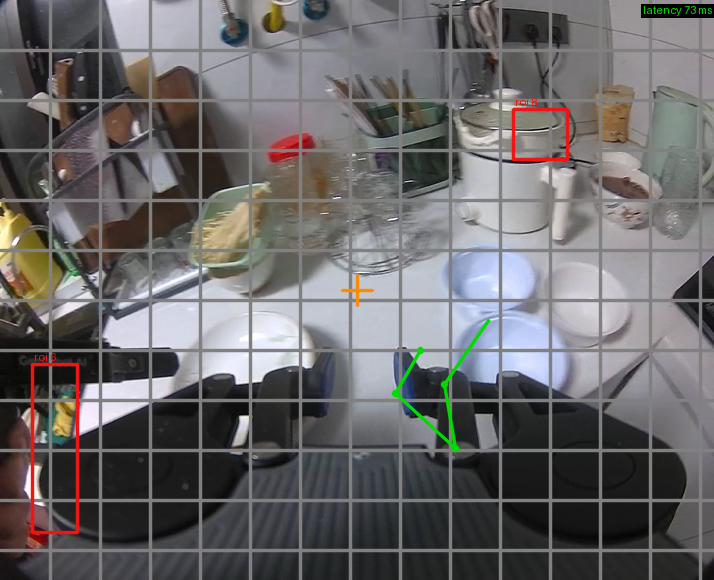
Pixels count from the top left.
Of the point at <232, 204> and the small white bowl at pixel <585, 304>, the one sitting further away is the point at <232, 204>.
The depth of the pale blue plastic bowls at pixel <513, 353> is 33.9 cm.
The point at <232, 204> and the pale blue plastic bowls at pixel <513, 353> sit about 46.9 cm from each other.
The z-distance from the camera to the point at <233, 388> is 8.3 cm.
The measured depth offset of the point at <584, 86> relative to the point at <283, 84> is 12.0 cm.
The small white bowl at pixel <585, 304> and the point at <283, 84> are 63.0 cm apart.
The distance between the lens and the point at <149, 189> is 46.7 cm.
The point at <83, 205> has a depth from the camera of 41.9 cm.
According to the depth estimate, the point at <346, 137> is 55.4 cm from the camera.
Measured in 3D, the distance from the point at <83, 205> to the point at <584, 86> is 122.6 cm.
